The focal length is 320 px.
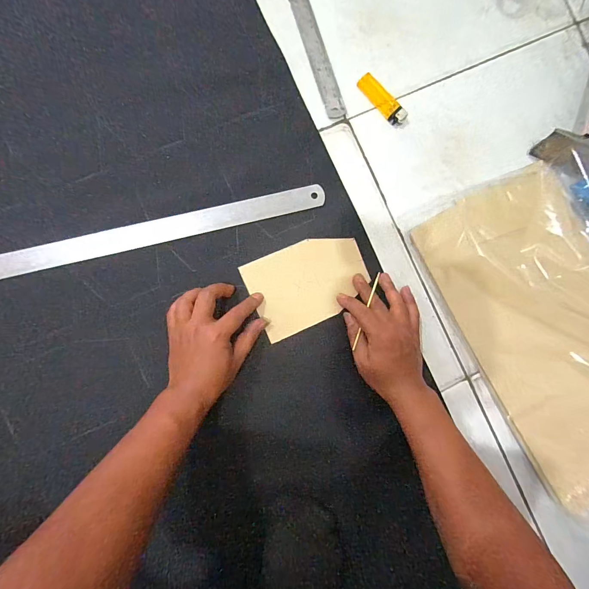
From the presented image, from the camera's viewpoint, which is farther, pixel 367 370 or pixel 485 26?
pixel 485 26

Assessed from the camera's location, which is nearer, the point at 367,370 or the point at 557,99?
the point at 367,370

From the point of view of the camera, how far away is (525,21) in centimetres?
47.3

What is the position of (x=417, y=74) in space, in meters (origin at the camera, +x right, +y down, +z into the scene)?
(0.177, -0.315, 0.461)

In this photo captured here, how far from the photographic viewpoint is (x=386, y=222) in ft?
1.472

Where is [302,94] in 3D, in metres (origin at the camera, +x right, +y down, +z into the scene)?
(0.010, -0.270, 0.434)

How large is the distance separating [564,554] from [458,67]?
73.6 cm

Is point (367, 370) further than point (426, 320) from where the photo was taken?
No

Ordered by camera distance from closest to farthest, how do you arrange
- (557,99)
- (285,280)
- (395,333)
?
(395,333)
(285,280)
(557,99)

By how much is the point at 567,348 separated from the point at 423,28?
0.498m

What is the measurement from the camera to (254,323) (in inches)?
16.12

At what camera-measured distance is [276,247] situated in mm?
436

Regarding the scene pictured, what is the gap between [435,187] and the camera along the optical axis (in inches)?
17.99

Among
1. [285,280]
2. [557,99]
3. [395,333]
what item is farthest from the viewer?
[557,99]

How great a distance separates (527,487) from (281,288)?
45.1cm

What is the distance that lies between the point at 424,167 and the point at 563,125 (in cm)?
22.4

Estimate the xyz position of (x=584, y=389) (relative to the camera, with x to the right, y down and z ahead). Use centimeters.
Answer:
(40.2, 13.2, 44.6)

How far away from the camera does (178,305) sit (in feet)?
1.225

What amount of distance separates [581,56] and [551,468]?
0.607 metres

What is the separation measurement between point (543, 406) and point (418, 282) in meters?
0.255

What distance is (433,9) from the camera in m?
0.460

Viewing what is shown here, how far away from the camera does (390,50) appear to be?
17.93 inches

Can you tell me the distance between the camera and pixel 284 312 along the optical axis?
0.431 metres
